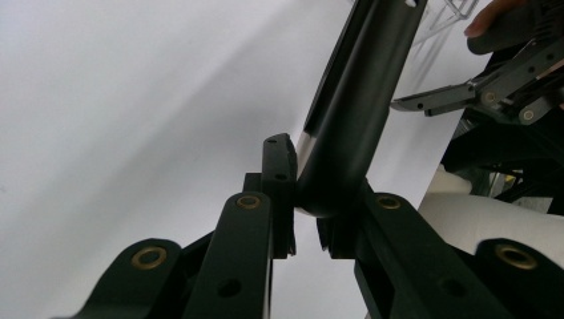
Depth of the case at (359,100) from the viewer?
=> 7.3 cm.
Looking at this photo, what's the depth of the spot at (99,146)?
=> 18.9 cm.
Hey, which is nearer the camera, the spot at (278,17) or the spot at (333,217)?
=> The spot at (333,217).
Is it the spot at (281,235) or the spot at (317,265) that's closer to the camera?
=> I'd say the spot at (281,235).
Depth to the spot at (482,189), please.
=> Approximately 132.2 cm.
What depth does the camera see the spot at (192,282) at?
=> It's 6.5 cm away.
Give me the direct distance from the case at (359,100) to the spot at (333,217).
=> I get 3.3 cm.
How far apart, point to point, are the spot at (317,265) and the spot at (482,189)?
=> ~140.2 cm
